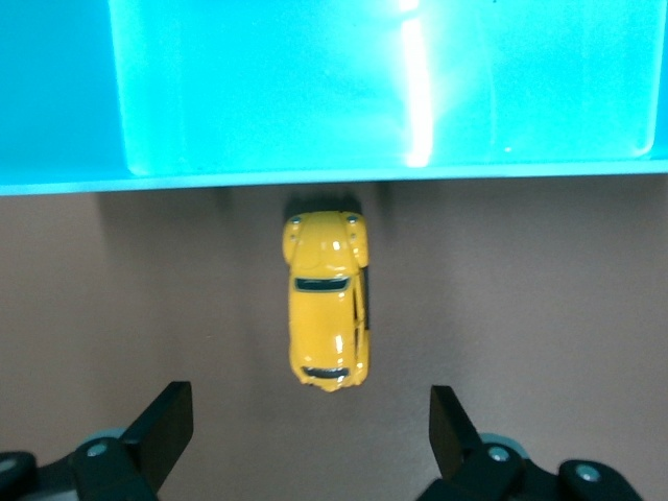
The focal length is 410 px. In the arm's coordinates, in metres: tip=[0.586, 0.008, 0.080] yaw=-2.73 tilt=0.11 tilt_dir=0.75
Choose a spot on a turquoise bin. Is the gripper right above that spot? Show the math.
Turquoise bin: pixel (128, 94)
Where the gripper would land: (330, 354)
Offset right in the picture ≈ -0.125 m
Offset up in the picture ≈ 0.151 m
Picture right, in the arm's axes = (cos(yaw), sin(yaw)) = (cos(-2.73), sin(-2.73)) = (-0.916, -0.400)
Picture up, in the arm's axes = (-sin(yaw), cos(yaw)) = (0.400, -0.916)
Move = offset right · picture right + offset up · picture up = -0.125 · (-0.916, -0.400) + 0.151 · (0.400, -0.916) = (0.175, -0.088) m
Target = tip + move = (0.586, 0.008) + (0.175, -0.088) = (0.761, -0.080) m
Distance to move = √(0.175² + (-0.088)²) = 0.196 m
Lined up (within 0.02 m)? 0.196 ≥ 0.02, so no
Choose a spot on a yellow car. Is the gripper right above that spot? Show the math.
Yellow car: pixel (326, 249)
Where the gripper would land: (330, 354)
Offset right in the picture ≈ -0.002 m
Offset up in the picture ≈ 0.058 m
Picture right, in the arm's axes = (cos(yaw), sin(yaw)) = (cos(-2.73), sin(-2.73)) = (-0.916, -0.400)
Picture up, in the arm's axes = (-sin(yaw), cos(yaw)) = (0.400, -0.916)
Move = offset right · picture right + offset up · picture up = -0.002 · (-0.916, -0.400) + 0.058 · (0.400, -0.916) = (0.025, -0.052) m
Target = tip + move = (0.586, 0.008) + (0.025, -0.052) = (0.611, -0.044) m
Distance to move = √(0.025² + (-0.052)²) = 0.058 m
Lined up (within 0.02 m)? 0.058 ≥ 0.02, so no
